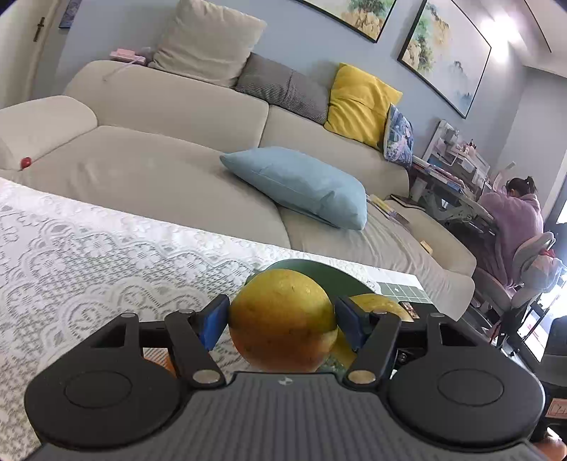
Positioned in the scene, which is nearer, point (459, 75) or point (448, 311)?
point (448, 311)

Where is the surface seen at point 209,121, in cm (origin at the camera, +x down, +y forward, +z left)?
(-50.4, 104.4, 32.7)

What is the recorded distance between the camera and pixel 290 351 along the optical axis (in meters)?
0.122

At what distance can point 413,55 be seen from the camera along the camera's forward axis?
1.245 meters

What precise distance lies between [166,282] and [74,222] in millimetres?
203

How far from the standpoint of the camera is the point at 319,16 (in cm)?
105.9

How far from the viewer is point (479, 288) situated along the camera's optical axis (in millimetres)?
1278

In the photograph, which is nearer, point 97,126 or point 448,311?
point 97,126

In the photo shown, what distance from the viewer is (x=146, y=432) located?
3.8 centimetres

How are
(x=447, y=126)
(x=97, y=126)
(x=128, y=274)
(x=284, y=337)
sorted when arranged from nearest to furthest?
(x=284, y=337)
(x=128, y=274)
(x=97, y=126)
(x=447, y=126)

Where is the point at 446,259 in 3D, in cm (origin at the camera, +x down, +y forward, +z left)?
(10.1, 103.7, -73.4)

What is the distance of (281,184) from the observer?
727 mm

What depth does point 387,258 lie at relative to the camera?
2.563 feet

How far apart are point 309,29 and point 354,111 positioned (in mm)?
534

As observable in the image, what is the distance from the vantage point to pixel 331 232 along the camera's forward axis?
0.746 meters

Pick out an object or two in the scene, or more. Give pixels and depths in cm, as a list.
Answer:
- pear (282,319): 12.3 cm

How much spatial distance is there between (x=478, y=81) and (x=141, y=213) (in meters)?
2.373

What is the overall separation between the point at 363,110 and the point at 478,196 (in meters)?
1.062
